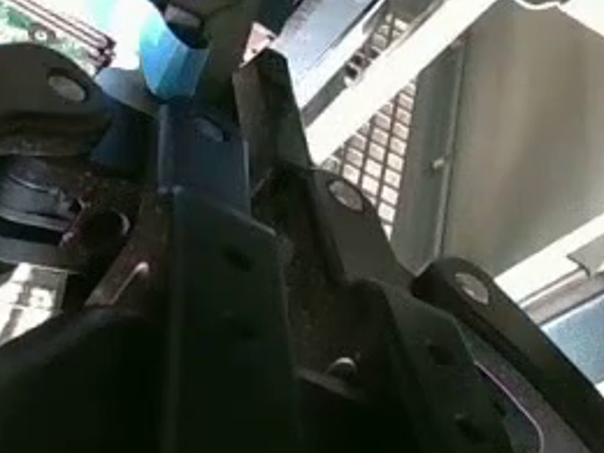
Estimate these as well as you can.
<question>Check whether point (x=207, y=138) lies at a greater depth than point (x=551, y=196).</question>
<answer>Nope</answer>
<question>What's the range from the camera to point (x=259, y=277) (m)?</question>
<answer>0.092 m</answer>
<question>How far off is point (x=168, y=419) from whoever took this picture (m)?</question>
<answer>0.071 m</answer>
<question>Work out how far point (x=551, y=196) is from point (x=347, y=226). Measure in m.</question>
<answer>0.110 m</answer>
<question>Straight-line distance, point (x=96, y=375) to point (x=259, y=277) (m)?</question>
<answer>0.021 m</answer>
<question>Camera distance of point (x=96, y=375) (m)?</question>
<answer>0.079 m</answer>
